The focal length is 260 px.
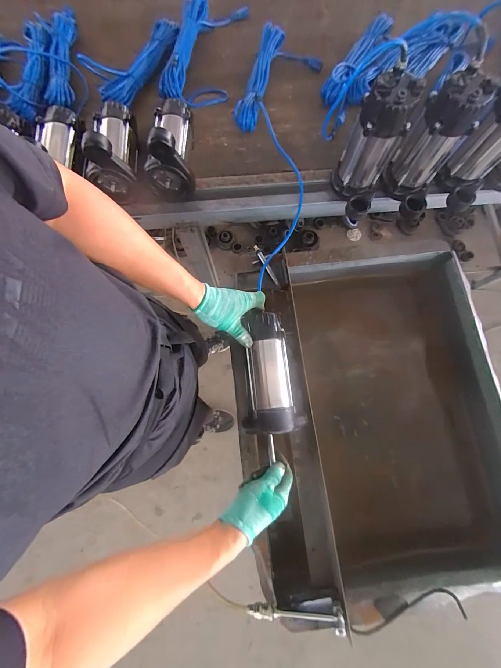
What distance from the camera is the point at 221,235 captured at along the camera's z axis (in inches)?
59.27

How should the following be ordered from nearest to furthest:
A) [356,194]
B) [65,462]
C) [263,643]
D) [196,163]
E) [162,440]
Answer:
[65,462]
[162,440]
[356,194]
[196,163]
[263,643]

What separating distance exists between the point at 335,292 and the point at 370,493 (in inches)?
22.17

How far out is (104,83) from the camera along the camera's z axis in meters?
0.72

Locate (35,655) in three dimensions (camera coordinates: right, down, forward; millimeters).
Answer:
(-207, 310, 253)

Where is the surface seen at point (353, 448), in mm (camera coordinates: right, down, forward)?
(295, 326, 748)

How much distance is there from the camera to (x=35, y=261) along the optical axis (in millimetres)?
197

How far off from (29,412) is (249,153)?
2.561ft

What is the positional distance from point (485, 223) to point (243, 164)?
5.043 ft

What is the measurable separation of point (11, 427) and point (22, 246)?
0.417 ft

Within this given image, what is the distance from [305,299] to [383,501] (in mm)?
587

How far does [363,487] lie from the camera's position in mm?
702

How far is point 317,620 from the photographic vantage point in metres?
0.46

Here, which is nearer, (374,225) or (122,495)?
(122,495)

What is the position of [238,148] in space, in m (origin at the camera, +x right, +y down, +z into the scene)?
(-0.033, -0.520, 0.734)

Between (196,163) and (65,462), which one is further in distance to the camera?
(196,163)

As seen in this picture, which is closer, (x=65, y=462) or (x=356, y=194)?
(x=65, y=462)

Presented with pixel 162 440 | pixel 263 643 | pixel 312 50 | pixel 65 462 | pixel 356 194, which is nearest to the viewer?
pixel 65 462

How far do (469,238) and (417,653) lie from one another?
1979 mm

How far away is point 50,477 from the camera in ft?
0.66

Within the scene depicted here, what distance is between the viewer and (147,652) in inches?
44.22

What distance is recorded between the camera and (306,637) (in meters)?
1.17

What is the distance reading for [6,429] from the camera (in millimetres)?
172
